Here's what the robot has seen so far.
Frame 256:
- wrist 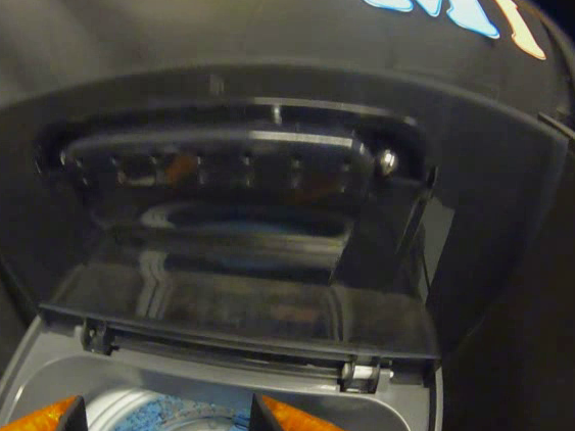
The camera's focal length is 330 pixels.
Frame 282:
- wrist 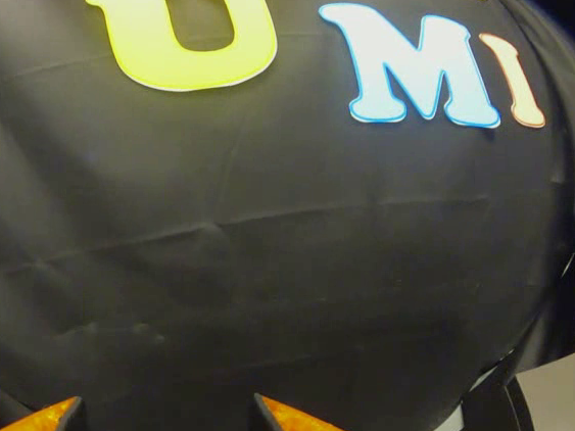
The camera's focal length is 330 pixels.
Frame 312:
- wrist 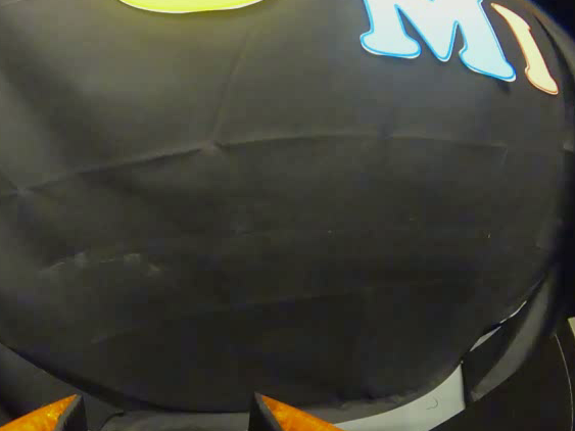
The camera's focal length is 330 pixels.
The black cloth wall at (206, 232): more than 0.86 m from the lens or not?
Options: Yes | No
No
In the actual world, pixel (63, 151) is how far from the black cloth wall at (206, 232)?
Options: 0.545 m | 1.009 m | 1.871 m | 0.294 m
0.294 m
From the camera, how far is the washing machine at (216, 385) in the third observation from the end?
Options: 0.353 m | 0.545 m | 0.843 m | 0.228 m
0.228 m
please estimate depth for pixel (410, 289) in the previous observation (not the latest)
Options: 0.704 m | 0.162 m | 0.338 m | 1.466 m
0.704 m
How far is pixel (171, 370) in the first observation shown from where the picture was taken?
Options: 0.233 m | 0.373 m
0.233 m
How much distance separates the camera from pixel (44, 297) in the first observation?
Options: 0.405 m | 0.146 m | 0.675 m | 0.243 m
0.243 m
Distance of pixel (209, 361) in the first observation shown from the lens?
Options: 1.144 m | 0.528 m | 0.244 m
0.244 m
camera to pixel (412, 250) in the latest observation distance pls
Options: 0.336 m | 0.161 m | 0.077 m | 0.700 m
0.700 m
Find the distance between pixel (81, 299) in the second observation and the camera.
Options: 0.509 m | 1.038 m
0.509 m
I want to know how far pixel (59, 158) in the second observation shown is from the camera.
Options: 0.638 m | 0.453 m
0.453 m
